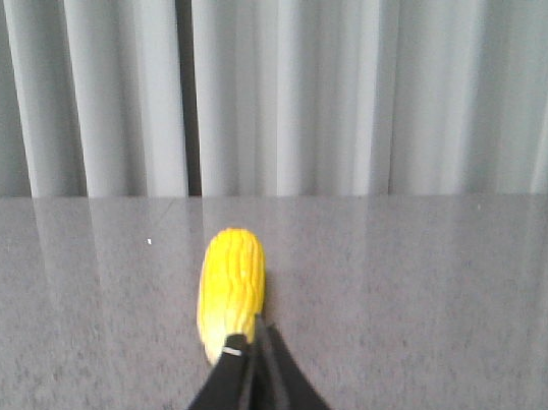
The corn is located two hundred thirty-eight millimetres from the end effector's fingertips.
